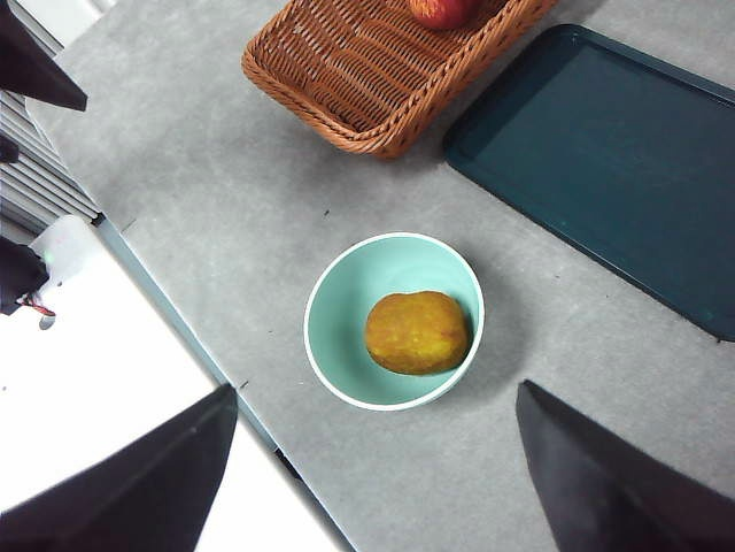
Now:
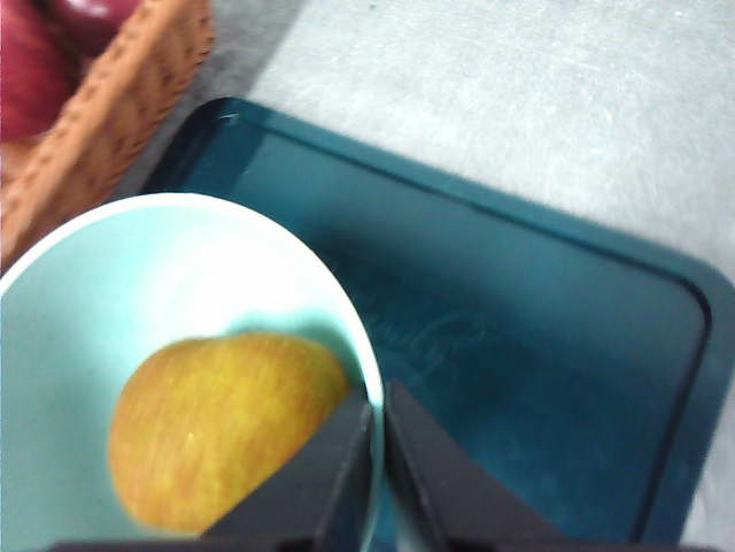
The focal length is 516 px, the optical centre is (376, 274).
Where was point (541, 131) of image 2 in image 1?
out of view
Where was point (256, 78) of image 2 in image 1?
[587, 17]
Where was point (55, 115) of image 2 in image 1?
[470, 19]
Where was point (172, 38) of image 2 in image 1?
out of view
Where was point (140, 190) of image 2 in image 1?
[504, 68]
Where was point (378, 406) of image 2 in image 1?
moved
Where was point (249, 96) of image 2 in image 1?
[581, 26]
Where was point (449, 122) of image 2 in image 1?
[713, 55]
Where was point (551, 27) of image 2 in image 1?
out of view
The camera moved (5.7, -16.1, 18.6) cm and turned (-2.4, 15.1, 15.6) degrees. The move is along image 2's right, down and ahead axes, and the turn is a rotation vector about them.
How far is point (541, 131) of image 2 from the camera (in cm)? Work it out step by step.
Same point in image 1: out of view, so can't triangulate
Depth ≈ 24.3 cm
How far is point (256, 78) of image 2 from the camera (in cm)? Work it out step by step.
Same point in image 1: (587, 17)
Lens distortion: small
With the camera's turn undone = (587, 17) rotated by (2.4, -15.1, -15.6) degrees = (370, -25)
Disparity in x = 370 - 256 = 114 px
Pixels from centre = 370 - 376 = -6 px
Depth = (focal length * move right - pixels from centre * move ahead) / disparity = (516 * 5.7 - (-6) * 18.6) / 114 = (2941.2 - (-111.6)) / 114 = 3052.8 / 114 = 26.8 cm
